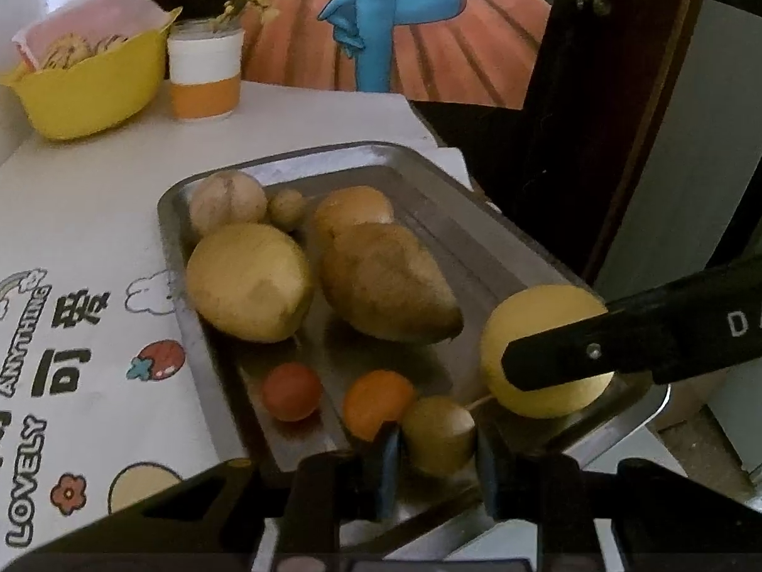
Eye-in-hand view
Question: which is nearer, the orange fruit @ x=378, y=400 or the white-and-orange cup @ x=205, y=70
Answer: the orange fruit

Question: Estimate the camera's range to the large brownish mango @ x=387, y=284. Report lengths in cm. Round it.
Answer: around 19 cm

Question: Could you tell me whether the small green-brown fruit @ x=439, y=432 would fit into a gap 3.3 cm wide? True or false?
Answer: true

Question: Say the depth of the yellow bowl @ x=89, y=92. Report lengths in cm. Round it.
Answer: around 30 cm

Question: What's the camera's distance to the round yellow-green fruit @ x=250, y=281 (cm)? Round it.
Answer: around 18 cm

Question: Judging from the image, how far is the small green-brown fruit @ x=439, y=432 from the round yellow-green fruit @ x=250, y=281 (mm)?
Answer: around 99 mm

